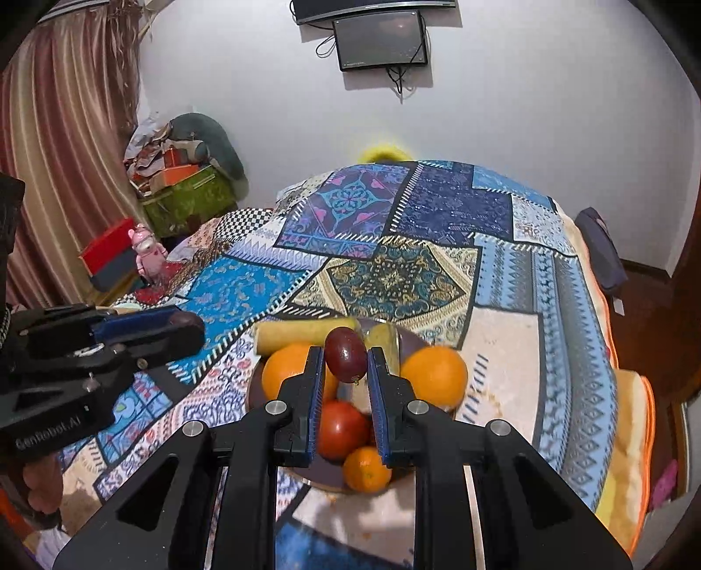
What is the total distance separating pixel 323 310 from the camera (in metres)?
0.342

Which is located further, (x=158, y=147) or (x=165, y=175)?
(x=158, y=147)

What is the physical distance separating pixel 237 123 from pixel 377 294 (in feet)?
4.903

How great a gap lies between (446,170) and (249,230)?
25.62 inches

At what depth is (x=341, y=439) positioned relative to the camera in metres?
0.174

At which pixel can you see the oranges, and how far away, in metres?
[433,376], 0.199 metres

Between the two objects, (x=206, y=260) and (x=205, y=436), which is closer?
(x=205, y=436)

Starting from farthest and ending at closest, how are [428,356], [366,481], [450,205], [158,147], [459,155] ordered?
1. [158,147]
2. [459,155]
3. [450,205]
4. [428,356]
5. [366,481]

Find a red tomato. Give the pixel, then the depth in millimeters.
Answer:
(342, 429), 177 millimeters

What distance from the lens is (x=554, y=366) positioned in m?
0.196

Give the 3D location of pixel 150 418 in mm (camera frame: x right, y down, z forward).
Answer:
(-211, 139, 218)

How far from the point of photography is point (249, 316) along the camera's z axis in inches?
13.80

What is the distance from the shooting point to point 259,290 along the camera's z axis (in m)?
0.413

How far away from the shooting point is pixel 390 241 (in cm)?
42.4

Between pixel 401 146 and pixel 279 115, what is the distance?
0.665 m

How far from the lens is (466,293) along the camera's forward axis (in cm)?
32.7

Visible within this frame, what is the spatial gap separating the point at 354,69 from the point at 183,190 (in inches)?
41.55

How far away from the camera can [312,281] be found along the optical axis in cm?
40.8

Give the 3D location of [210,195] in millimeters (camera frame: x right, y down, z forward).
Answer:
(-772, -558, 1381)
